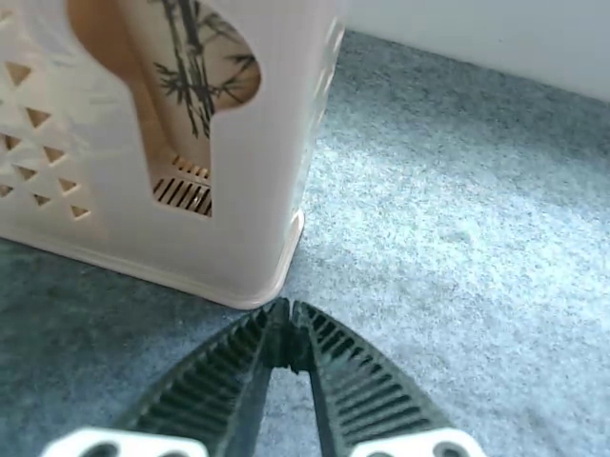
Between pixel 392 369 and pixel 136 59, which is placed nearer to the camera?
pixel 392 369

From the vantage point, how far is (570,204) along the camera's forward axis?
280mm

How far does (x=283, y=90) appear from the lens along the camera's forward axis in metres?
0.106

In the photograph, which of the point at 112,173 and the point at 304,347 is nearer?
the point at 304,347

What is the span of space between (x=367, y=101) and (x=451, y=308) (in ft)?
0.553

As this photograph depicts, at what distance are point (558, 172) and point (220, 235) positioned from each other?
0.251 m

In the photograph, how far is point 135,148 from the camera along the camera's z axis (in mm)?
132

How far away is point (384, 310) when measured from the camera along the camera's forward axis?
0.670 ft

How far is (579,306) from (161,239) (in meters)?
0.211

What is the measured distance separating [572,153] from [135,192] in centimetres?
30.5

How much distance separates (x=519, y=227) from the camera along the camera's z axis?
258 mm

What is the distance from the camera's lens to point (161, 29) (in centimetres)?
10.3

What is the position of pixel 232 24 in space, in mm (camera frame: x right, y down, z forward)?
(-18, -44, 93)

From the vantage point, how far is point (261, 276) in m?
0.182

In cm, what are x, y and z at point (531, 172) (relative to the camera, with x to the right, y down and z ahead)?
(14.6, -3.9, 29.3)

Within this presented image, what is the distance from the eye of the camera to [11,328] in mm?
169

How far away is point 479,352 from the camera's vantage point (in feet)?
0.654

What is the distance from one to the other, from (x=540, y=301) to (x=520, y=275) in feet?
0.054

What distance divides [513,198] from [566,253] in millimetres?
46

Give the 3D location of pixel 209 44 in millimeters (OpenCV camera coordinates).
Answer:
(-25, -44, 102)

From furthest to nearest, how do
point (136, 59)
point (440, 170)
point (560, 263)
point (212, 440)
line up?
point (440, 170)
point (560, 263)
point (136, 59)
point (212, 440)

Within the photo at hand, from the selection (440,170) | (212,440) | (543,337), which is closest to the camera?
(212,440)

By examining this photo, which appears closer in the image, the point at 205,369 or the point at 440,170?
the point at 205,369
